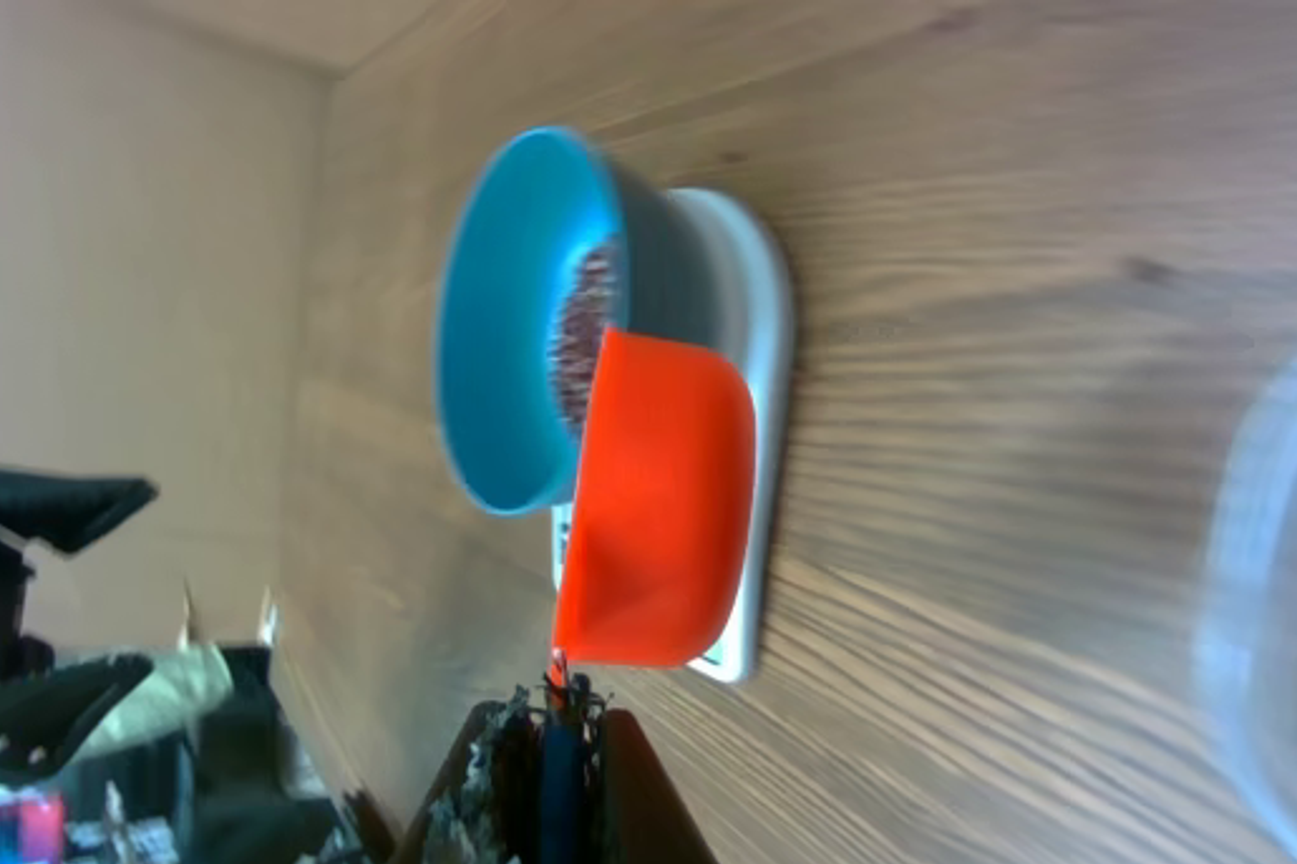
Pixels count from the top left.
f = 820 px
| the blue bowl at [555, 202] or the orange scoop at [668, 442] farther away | The blue bowl. |
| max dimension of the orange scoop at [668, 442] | 55 mm. |
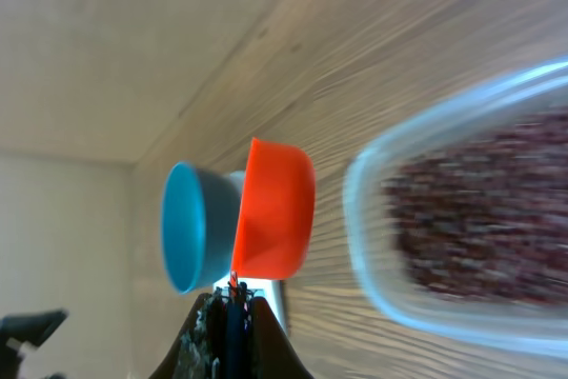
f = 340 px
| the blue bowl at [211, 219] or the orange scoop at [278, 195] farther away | The blue bowl. |
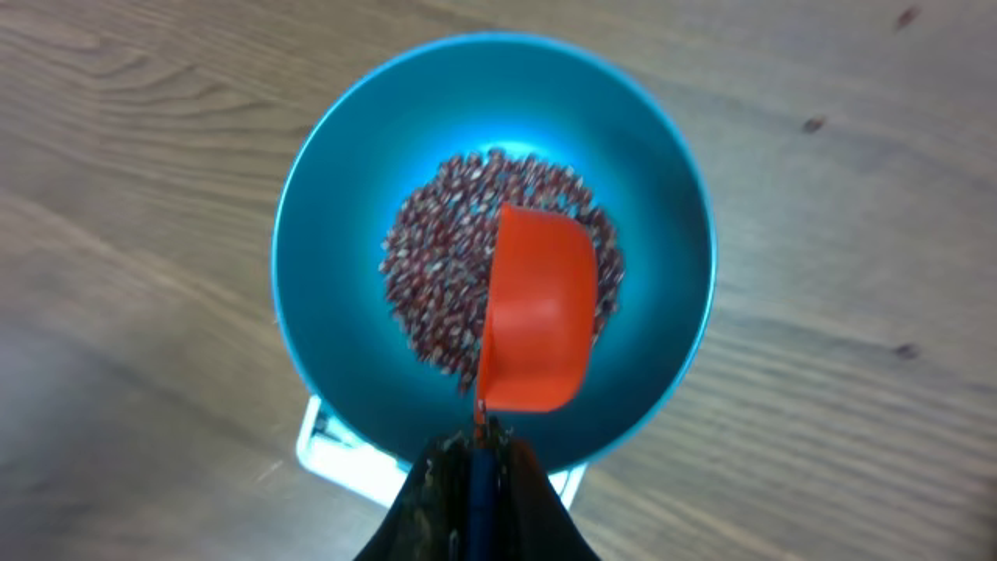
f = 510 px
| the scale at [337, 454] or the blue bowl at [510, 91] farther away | The scale. |
